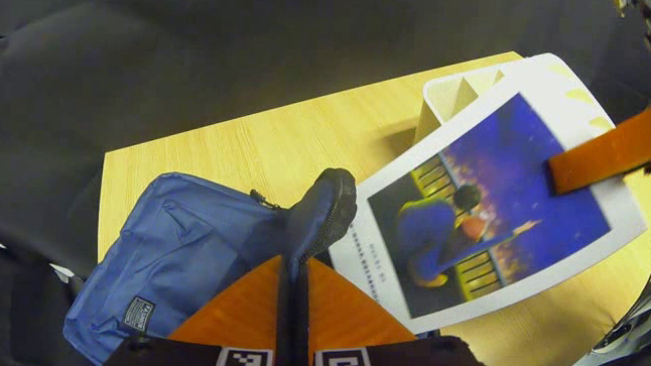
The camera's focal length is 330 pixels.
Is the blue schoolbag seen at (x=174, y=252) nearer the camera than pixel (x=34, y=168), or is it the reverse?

The blue schoolbag seen at (x=174, y=252).

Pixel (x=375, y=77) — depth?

0.658 m.

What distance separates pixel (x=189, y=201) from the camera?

0.374 m.

